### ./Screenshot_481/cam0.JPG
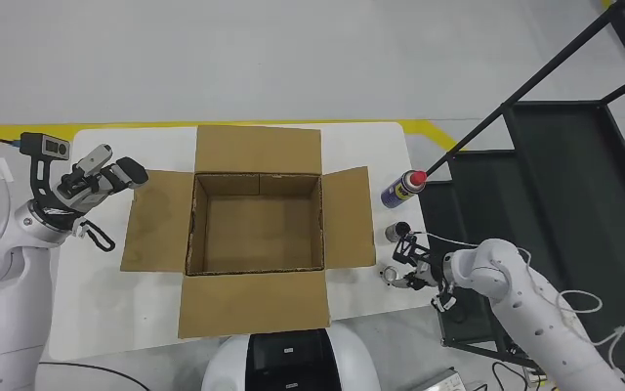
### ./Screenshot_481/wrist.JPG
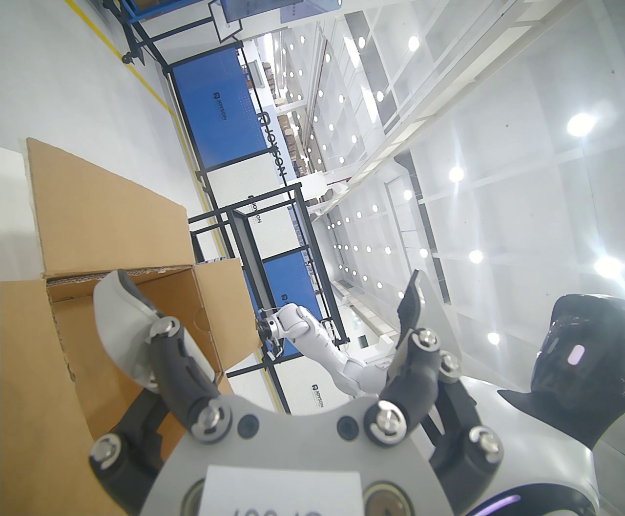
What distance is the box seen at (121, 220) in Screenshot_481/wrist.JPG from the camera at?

0.27 m.

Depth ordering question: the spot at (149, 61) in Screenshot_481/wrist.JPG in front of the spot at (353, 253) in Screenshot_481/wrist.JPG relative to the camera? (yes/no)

Yes.

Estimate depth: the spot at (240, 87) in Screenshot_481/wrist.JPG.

2.98 m.

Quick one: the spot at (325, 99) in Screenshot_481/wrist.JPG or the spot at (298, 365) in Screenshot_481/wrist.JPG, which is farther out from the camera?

The spot at (325, 99) in Screenshot_481/wrist.JPG.

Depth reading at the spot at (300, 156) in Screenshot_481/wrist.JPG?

6.44 m.

